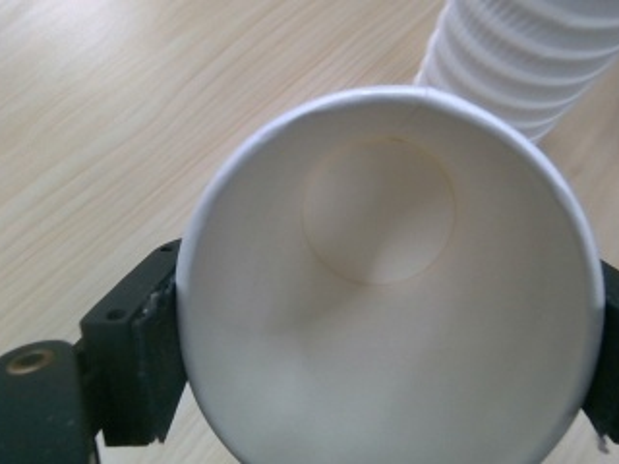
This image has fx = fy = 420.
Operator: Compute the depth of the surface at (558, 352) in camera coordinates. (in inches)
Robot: 3.0 in or so.
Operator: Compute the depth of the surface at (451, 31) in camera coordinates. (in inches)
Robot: 7.3 in or so.
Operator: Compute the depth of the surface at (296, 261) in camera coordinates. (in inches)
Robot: 4.6 in or so.
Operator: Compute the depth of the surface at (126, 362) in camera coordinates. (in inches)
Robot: 2.6 in or so.
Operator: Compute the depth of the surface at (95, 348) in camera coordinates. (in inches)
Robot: 2.6 in or so.
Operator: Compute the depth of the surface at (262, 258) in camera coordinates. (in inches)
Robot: 3.9 in or so.
